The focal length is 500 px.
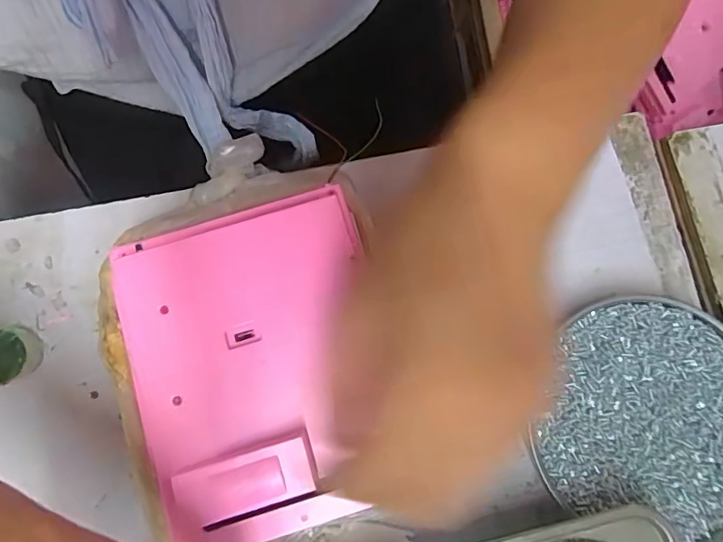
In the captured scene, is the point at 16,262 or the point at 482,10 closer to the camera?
the point at 16,262

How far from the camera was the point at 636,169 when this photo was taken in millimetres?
329

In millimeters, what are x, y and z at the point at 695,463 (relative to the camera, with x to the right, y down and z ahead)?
(184, 106, 289)

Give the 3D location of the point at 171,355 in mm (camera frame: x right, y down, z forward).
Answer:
(-94, 41, 243)

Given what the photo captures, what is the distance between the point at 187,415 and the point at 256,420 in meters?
0.034

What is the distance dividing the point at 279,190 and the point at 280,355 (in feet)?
0.326

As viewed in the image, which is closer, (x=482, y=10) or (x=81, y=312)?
(x=81, y=312)

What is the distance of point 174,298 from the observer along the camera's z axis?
245 millimetres

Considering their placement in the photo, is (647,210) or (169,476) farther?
(647,210)

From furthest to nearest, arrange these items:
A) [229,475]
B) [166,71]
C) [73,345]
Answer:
[73,345], [166,71], [229,475]

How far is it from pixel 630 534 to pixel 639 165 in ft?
0.712

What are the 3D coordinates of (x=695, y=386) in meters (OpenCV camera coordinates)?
(0.190, 0.065, 0.296)

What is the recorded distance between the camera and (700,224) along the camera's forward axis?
0.313 metres

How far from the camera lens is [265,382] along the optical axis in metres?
0.239

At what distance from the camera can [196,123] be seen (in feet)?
0.952

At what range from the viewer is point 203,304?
0.245 meters

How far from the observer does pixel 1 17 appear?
21.6 centimetres

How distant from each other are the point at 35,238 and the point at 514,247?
0.962 feet

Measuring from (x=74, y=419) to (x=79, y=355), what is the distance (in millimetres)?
37

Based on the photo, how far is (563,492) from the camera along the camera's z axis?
0.916 feet

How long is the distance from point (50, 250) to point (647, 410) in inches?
14.59

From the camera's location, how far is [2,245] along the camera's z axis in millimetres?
303

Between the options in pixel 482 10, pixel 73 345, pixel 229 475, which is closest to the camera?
pixel 229 475
